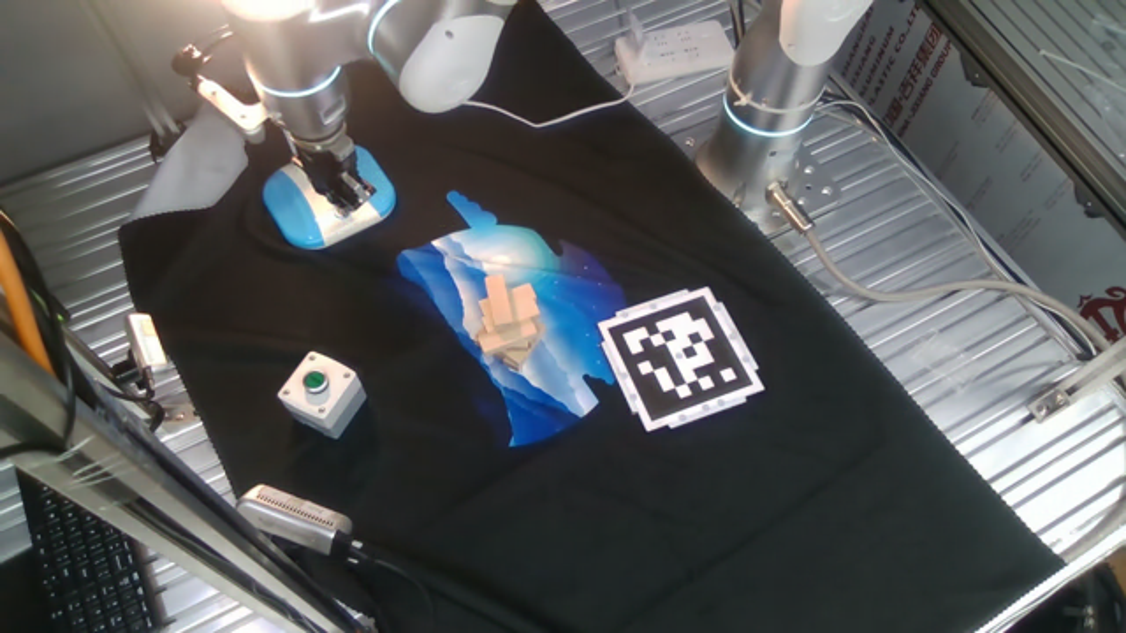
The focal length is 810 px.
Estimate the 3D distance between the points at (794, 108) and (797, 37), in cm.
12.6
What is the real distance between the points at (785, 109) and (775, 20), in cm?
13.7
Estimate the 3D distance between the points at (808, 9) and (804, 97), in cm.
15.9
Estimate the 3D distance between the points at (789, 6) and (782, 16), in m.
0.03
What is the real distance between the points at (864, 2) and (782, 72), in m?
0.12
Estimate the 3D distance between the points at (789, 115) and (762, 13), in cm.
14.6
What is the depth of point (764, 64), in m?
1.00
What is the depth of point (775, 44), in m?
0.97
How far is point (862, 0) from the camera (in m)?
0.91
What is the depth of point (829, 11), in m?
0.90
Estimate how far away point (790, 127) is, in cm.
108.2
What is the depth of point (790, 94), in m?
1.02
